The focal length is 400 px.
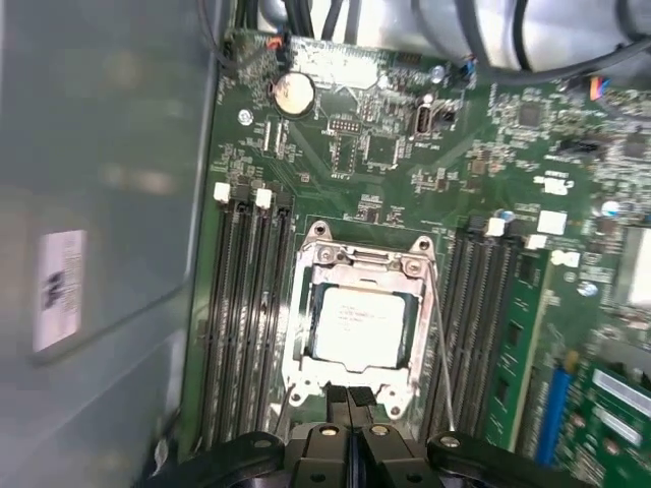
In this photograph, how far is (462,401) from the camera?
22.6 cm

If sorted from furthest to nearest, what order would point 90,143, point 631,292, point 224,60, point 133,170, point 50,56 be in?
1. point 631,292
2. point 224,60
3. point 133,170
4. point 90,143
5. point 50,56

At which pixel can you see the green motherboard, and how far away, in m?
(376, 153), 0.213 m

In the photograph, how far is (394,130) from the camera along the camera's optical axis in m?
0.212

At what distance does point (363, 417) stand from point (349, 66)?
6.68 inches

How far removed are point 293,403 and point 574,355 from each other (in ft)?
0.510

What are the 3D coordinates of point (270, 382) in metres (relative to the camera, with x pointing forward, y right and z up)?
(0.226, -0.030, -0.074)

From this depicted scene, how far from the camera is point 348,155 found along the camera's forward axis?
214mm

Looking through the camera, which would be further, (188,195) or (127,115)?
(188,195)

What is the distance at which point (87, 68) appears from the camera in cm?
10.5

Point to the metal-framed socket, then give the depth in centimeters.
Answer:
[311,266], 21.7 centimeters

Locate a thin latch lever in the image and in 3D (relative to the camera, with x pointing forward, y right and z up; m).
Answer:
(440,337), at (0.221, 0.064, -0.048)

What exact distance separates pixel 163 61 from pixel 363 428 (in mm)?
146

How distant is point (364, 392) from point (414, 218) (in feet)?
0.341

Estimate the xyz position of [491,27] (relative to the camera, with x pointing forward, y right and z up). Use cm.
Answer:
(21.9, 9.2, 12.2)

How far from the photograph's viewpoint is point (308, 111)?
211mm

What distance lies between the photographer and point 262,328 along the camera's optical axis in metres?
0.221

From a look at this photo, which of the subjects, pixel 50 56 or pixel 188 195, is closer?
pixel 50 56

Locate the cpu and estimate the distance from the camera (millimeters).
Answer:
[364, 326], 215 millimeters

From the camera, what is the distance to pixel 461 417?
0.743 feet

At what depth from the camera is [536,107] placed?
211mm
